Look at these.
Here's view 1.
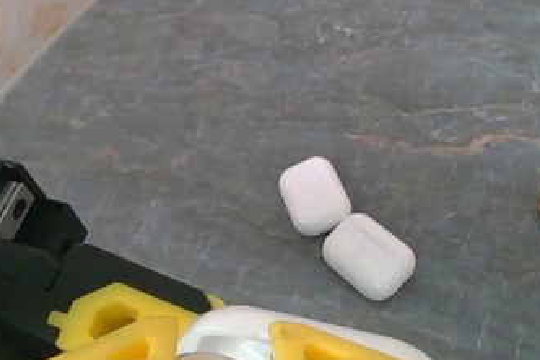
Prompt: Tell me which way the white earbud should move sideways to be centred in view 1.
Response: left

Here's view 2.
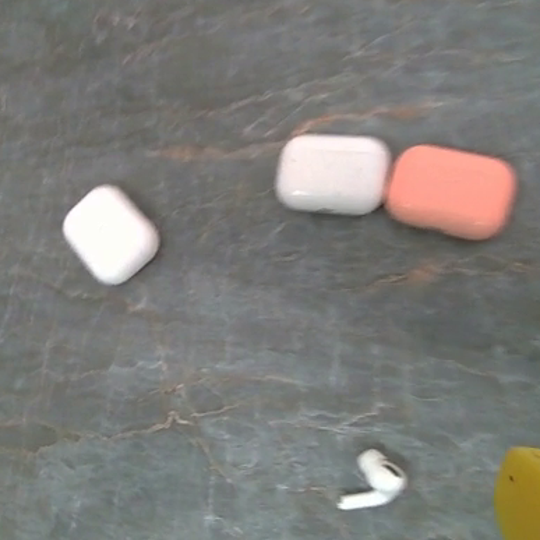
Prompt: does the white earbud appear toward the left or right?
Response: right

